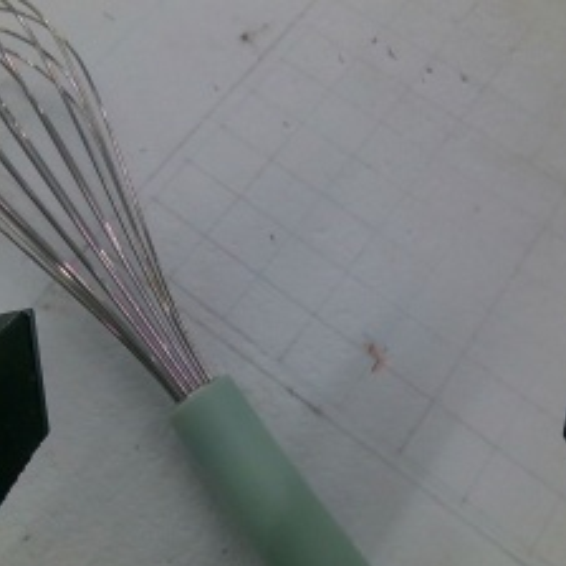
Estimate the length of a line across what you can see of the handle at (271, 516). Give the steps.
Real span ≈ 2.1 cm
Endpoints: (247, 535), (309, 489)
Apparent span = √((309 − 247)² + (535 − 489)²) = 77 px
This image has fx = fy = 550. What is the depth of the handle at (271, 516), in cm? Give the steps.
Distance from the camera = focal length × real span / apparent span = 550 × 2.1 / 77 = 15.0 cm
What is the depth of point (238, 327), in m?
0.186
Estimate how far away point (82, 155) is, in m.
0.205
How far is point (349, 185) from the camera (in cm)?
20.3
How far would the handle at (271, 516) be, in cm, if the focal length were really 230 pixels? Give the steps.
Distance from the camera = focal length × real span / apparent span = 230 × 2.1 / 77 = 6.3 cm
